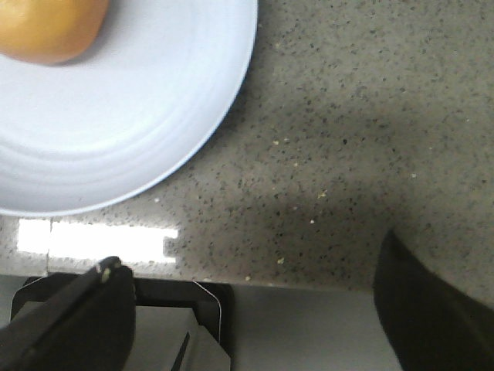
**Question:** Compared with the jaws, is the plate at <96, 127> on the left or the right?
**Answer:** Left.

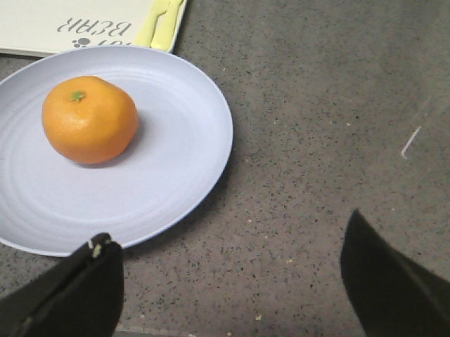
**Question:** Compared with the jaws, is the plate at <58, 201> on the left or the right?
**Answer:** Left.

